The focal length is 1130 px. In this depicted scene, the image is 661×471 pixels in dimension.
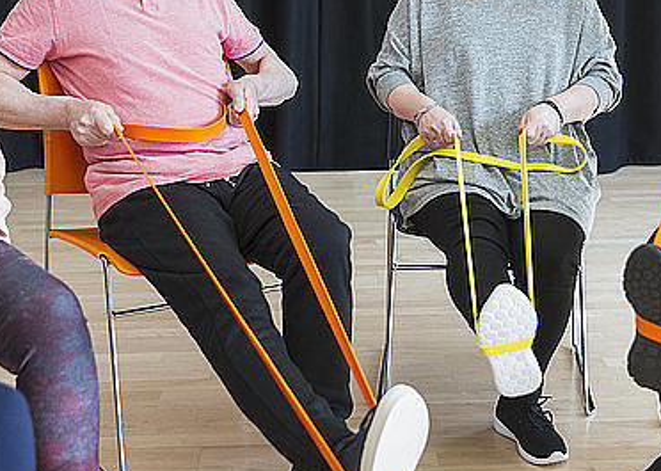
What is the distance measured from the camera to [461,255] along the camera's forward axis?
224 centimetres

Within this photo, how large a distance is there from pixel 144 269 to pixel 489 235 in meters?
0.69

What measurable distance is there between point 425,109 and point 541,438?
71 cm

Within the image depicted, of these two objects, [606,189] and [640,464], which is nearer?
[640,464]

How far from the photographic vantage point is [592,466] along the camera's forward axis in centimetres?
225

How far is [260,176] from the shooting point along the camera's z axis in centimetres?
233

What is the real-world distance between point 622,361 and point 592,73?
768 mm

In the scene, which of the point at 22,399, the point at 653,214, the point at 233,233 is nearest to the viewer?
the point at 22,399

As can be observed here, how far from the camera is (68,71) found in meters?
2.31

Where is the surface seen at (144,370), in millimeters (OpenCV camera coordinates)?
(-450, 327, 2803)

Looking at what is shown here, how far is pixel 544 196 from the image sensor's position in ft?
7.64

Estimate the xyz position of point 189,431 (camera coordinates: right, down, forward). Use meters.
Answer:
(-0.30, 0.42, 2.49)

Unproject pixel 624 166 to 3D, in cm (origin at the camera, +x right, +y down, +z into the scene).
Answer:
(131, -31, 496)

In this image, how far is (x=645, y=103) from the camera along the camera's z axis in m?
4.94

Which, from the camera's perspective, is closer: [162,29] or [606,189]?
[162,29]

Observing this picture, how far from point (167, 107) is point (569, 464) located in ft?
3.54

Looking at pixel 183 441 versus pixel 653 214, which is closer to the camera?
pixel 183 441

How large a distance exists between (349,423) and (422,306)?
78 cm

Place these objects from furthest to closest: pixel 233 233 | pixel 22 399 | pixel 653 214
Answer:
1. pixel 653 214
2. pixel 233 233
3. pixel 22 399

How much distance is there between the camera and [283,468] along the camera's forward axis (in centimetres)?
231

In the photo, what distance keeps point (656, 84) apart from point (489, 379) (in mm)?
2615

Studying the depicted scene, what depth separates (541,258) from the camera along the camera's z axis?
2.24 m

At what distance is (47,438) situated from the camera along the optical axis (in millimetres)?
1799
